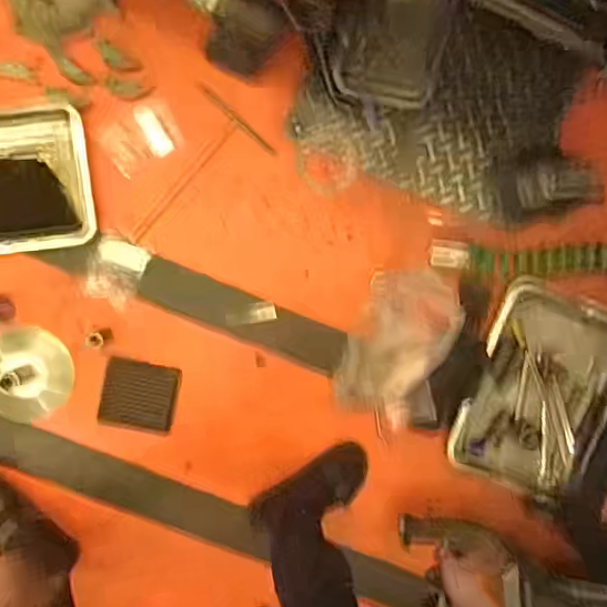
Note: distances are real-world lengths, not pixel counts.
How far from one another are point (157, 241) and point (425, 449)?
2.197ft

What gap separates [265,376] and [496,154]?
629 millimetres

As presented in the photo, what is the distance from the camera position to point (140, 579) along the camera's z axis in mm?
1200

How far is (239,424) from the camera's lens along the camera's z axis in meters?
1.26

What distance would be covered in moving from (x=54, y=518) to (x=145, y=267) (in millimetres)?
513

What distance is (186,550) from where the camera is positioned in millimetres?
1256

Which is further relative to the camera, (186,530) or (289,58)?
(186,530)

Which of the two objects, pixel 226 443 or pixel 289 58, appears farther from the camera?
pixel 226 443

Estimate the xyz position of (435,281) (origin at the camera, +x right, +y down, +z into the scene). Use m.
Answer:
(0.237, -0.040, 1.118)

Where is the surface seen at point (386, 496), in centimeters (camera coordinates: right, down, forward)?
(16.9, 39.2, 125.5)

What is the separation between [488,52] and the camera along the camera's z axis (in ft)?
3.88

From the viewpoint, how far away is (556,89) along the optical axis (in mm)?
1195

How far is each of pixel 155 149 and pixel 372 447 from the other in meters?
0.72

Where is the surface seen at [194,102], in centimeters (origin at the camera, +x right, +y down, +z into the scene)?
(-20.6, -38.0, 117.5)

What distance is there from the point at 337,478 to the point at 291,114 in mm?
725

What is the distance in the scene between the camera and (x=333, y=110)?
1.19 m

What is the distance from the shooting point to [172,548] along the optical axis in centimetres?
125.0

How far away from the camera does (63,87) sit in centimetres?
115.0

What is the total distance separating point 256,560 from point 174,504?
7.99 inches

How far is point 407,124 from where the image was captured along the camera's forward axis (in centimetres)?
120.7
